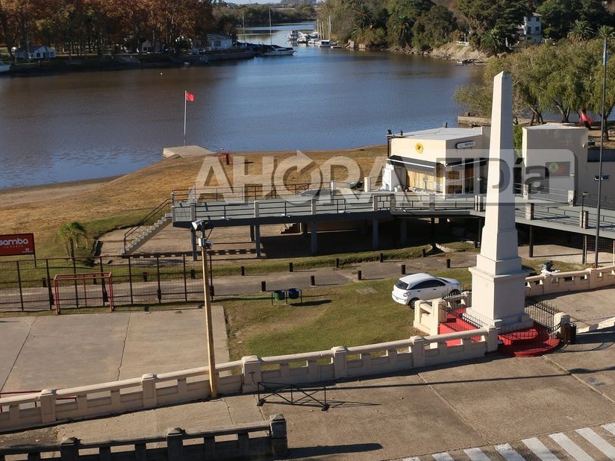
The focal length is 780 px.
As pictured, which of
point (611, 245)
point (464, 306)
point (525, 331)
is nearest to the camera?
point (525, 331)

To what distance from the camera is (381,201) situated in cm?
4065

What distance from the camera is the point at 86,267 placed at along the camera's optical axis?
3791 cm

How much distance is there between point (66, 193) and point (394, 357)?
47783 millimetres

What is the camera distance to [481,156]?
136ft

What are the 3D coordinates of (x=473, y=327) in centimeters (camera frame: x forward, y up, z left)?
(2294, -286, -489)

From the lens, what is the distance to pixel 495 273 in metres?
21.8

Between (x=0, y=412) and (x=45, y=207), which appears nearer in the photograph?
(x=0, y=412)

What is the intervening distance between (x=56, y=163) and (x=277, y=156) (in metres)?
22.0

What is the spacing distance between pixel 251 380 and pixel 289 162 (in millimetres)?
46488

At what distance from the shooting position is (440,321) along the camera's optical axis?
25.3 metres

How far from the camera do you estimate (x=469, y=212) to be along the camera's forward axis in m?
39.4

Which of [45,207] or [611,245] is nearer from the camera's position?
[611,245]

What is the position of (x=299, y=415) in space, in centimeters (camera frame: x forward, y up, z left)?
(1815, -416, 15)

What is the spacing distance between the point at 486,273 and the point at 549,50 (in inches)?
2203

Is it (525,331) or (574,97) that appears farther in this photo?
(574,97)

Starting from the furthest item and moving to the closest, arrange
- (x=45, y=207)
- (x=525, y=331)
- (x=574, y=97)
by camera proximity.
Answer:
(x=574, y=97), (x=45, y=207), (x=525, y=331)

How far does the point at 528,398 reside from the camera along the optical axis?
18.3 meters

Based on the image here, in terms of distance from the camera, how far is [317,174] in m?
59.4

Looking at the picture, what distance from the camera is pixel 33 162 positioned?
7699 cm

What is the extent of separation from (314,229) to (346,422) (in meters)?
23.0

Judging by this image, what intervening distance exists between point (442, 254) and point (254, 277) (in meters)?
9.48

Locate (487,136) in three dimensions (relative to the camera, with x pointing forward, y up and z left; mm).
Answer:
(42673, 5234, -10014)
